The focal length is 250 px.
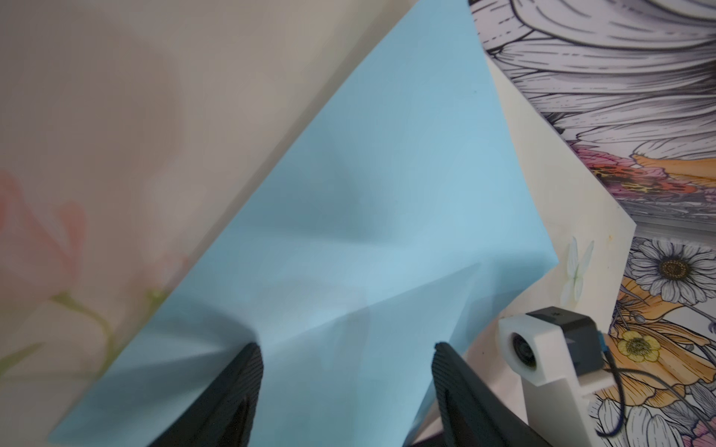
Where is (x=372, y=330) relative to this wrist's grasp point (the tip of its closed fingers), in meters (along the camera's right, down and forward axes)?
(0.010, 0.002, 0.029)

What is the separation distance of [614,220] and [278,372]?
20.55 inches

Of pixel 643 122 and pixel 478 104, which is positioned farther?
pixel 643 122

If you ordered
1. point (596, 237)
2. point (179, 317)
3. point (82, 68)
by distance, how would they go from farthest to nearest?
point (596, 237), point (179, 317), point (82, 68)

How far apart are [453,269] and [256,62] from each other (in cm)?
14.1

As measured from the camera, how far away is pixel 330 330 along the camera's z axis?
0.112 m

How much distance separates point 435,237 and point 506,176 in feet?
0.270

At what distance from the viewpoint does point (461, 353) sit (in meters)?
0.179

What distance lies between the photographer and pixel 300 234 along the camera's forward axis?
0.327 ft

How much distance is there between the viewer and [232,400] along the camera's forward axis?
2.88 inches

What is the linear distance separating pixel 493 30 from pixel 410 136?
0.099 metres

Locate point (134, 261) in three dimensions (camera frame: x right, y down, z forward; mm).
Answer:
(-62, 12, 72)

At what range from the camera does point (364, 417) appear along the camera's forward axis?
133 millimetres

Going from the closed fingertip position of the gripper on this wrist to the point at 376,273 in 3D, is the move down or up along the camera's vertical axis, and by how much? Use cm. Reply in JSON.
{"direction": "up", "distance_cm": 2.5}

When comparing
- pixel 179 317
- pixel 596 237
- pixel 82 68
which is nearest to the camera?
pixel 82 68

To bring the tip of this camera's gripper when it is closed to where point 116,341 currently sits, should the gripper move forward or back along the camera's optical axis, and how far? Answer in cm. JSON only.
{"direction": "back", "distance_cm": 2.2}

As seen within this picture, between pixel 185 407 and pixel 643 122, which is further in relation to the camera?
pixel 643 122

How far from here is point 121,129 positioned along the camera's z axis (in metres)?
0.065

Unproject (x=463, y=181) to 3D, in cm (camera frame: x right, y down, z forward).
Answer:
(6.6, -1.9, 14.8)

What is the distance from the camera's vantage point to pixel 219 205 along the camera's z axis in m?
0.082

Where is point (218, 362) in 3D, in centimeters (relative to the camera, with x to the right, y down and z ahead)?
(-4.8, 5.0, 9.2)

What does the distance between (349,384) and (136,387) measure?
85mm

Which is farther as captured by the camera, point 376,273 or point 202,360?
point 376,273

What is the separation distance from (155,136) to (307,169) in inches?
1.82

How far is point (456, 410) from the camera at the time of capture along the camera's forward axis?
0.079m

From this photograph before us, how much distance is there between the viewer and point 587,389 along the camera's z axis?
0.152 metres

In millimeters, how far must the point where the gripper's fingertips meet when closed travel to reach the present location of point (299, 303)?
28
